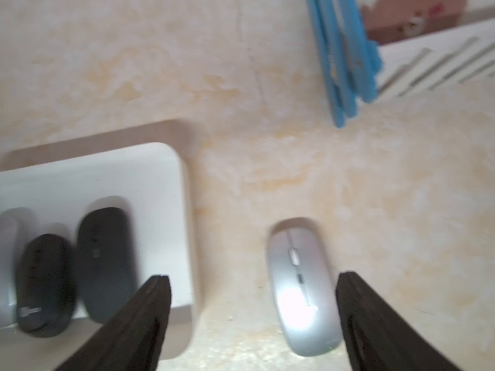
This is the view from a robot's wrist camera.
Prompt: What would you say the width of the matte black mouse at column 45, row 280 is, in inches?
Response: 2.3

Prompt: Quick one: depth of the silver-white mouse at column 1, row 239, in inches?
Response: 10.3

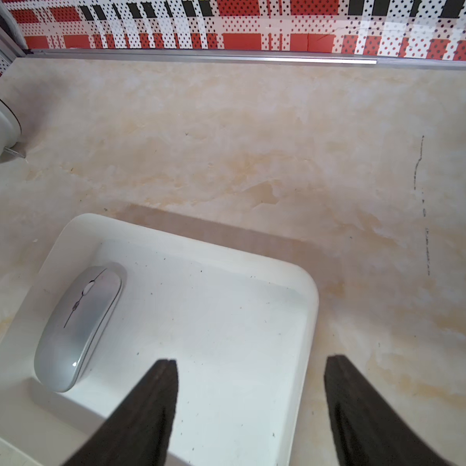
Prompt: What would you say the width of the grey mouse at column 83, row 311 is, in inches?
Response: 2.1

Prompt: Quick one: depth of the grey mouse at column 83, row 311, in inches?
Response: 10.0

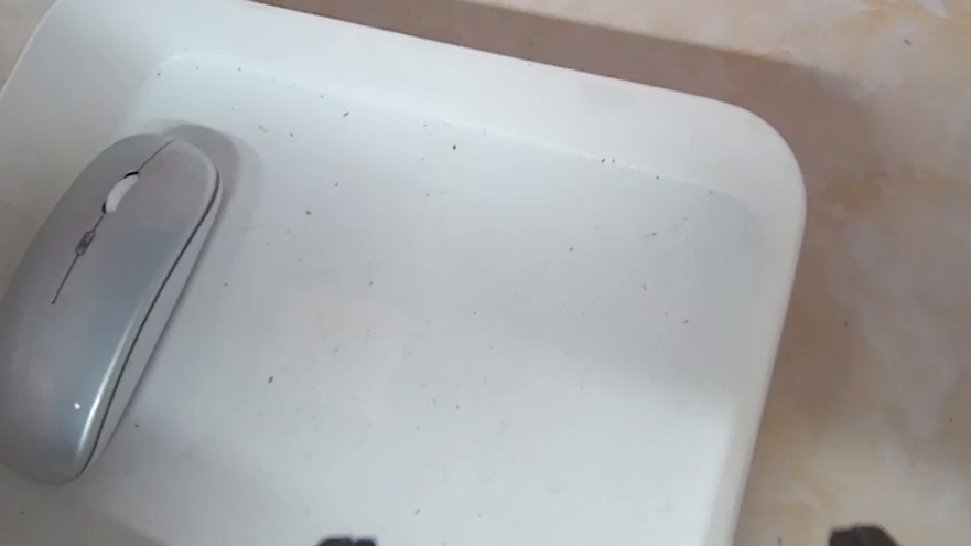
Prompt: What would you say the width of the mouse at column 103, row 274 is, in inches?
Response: 2.1

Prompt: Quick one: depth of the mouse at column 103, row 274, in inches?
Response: 9.6

